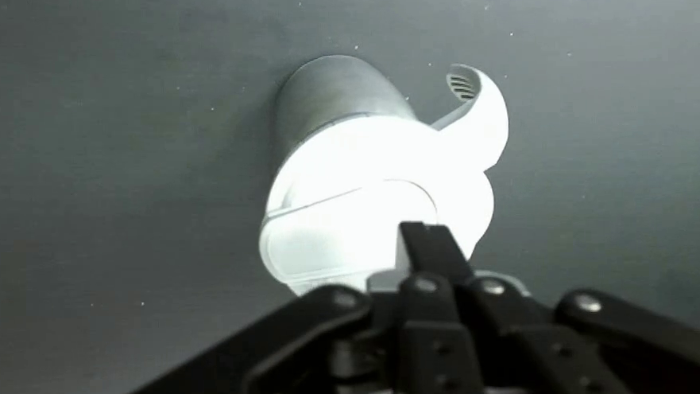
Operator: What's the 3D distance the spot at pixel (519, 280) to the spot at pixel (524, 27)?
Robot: That's roughly 0.218 m.
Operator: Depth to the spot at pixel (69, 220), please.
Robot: Close to 0.470 m.
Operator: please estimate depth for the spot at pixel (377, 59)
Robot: 0.451 m, roughly.
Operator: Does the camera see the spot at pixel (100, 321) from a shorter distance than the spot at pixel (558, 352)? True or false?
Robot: false
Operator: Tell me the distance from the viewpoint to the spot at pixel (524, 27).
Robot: Estimated at 0.453 m.
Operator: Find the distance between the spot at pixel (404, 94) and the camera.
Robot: Roughly 0.462 m from the viewpoint.
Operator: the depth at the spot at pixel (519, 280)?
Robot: It's about 0.528 m away.
